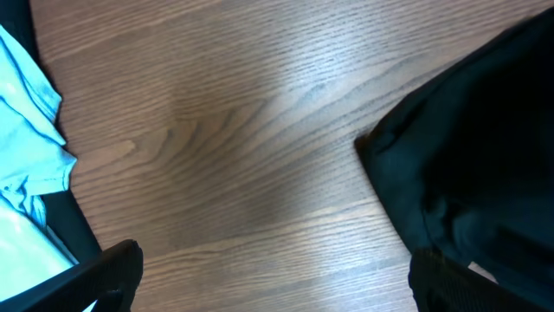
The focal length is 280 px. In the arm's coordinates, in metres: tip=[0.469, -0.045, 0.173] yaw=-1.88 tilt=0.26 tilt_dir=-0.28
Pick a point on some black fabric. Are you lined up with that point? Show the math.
Black fabric: at (456, 152)
Spot straight below the gripper: (278, 155)
Offset right in the picture ≈ 0.170 m
Offset up in the picture ≈ 0.006 m
Picture right, in the arm's axes = (cos(yaw), sin(yaw)) = (cos(-1.88), sin(-1.88)) = (-0.304, -0.953)
Picture up, in the arm's axes = (-sin(yaw), cos(yaw)) = (0.953, -0.304)
Move = offset right × picture right + offset up × picture up = 0.170 × (-0.304, -0.953) + 0.006 × (0.953, -0.304) = (-0.046, -0.164) m
Goal = tip + move = (0.469, -0.045) + (-0.046, -0.164) = (0.423, -0.209) m
Length of the move = √((-0.046)² + (-0.164)²) = 0.170 m
Lined up (within 0.02 m)? 0.170 ≥ 0.02, so no
